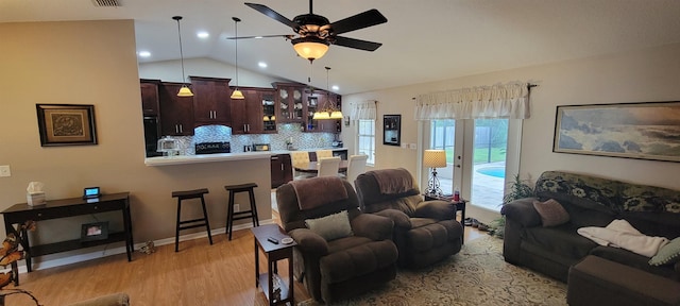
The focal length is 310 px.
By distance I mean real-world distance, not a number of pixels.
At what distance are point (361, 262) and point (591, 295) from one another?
6.04 ft

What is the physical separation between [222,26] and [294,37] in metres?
2.58

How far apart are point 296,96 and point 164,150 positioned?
13.2ft

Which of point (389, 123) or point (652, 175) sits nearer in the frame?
point (652, 175)

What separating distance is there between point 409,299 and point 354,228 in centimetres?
84

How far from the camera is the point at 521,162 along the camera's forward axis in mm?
4242

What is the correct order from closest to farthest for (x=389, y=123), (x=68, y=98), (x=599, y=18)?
(x=599, y=18)
(x=68, y=98)
(x=389, y=123)

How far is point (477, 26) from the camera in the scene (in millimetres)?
3312

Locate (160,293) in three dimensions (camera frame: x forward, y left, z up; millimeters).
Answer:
(2918, 1701, -1338)

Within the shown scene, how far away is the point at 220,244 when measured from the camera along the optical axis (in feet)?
13.2

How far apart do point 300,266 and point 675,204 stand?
11.7 ft

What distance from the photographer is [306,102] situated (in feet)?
25.4

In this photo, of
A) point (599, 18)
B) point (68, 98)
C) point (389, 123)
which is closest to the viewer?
point (599, 18)

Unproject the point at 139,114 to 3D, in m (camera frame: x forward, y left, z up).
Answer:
(3.80, 2.48, 0.48)

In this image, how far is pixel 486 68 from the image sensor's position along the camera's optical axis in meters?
4.41

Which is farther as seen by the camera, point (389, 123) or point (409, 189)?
point (389, 123)

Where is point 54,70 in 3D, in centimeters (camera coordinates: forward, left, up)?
(337, 313, 90)

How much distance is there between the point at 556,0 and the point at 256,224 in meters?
4.30

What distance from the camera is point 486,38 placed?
3.56 m

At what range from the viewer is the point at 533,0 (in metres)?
2.68

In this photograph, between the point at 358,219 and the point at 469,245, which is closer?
the point at 358,219

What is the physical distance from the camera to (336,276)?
8.48 ft

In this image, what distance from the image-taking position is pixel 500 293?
2.92m
